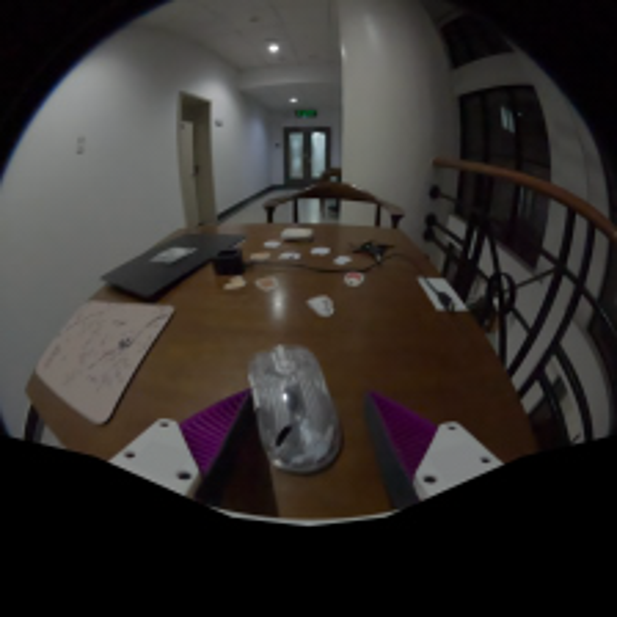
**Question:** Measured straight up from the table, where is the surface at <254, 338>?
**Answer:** 0mm.

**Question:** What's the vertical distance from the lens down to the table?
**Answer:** 186mm.

